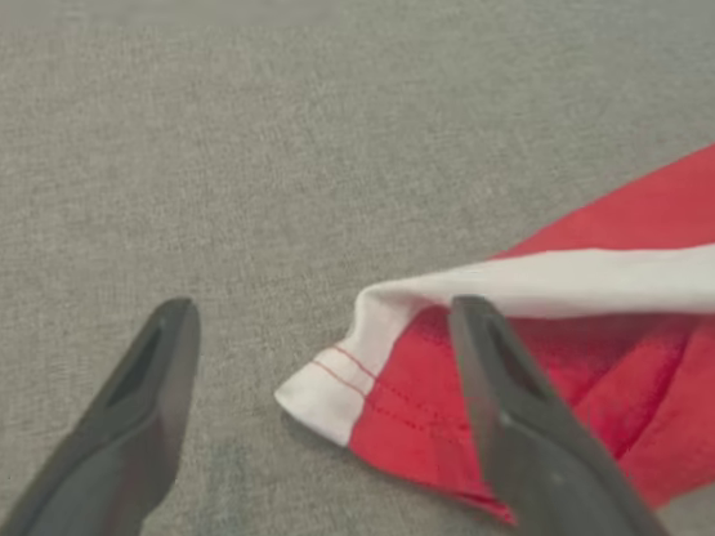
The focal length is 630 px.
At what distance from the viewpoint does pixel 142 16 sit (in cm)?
24.3

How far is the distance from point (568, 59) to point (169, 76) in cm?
14.3

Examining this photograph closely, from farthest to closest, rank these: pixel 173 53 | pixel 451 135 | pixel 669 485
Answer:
pixel 173 53 → pixel 451 135 → pixel 669 485

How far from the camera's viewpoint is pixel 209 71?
22.0 cm

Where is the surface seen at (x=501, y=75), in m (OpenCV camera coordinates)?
(0.051, -0.068, 0.223)

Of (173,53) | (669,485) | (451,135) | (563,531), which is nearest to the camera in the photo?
(563,531)

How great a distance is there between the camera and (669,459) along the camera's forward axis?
12.9cm

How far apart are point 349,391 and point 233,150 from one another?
9.4 centimetres

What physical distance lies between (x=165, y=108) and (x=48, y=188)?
47mm

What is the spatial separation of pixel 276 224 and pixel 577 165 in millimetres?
95

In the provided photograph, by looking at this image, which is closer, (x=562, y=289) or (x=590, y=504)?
(x=590, y=504)

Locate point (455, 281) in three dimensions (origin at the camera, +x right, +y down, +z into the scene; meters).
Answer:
(0.022, 0.003, 0.140)

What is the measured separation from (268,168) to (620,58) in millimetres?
139

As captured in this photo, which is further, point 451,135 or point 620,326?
point 451,135

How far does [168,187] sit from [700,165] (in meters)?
0.147

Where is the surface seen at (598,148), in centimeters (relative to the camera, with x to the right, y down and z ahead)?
(7.7, -3.8, 20.2)

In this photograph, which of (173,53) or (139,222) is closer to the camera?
(139,222)

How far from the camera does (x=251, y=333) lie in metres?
0.158

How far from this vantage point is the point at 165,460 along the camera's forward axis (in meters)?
0.085

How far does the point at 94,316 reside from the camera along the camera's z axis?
0.158m

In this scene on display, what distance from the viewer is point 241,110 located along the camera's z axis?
0.677 ft

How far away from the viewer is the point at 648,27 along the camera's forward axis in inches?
9.80

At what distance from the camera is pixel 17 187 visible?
18.3 cm
